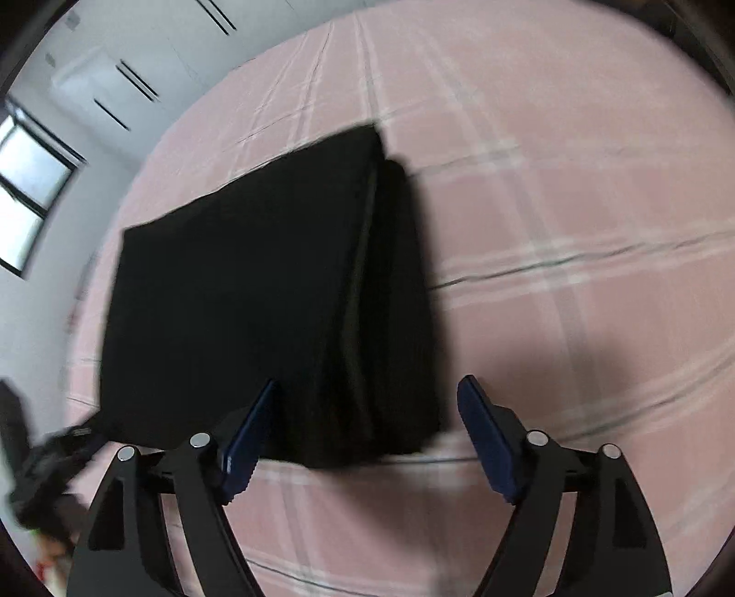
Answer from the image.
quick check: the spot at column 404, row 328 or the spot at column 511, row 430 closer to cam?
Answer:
the spot at column 511, row 430
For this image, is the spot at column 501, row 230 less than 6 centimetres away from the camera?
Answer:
no
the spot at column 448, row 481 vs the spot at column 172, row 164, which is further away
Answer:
the spot at column 172, row 164
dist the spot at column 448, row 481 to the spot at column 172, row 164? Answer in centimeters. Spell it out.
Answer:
sixty centimetres
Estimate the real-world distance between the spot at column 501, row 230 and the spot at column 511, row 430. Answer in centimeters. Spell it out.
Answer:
ten centimetres
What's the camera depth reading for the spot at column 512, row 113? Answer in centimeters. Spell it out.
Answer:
fifteen centimetres
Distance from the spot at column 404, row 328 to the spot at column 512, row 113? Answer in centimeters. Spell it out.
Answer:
eighteen centimetres
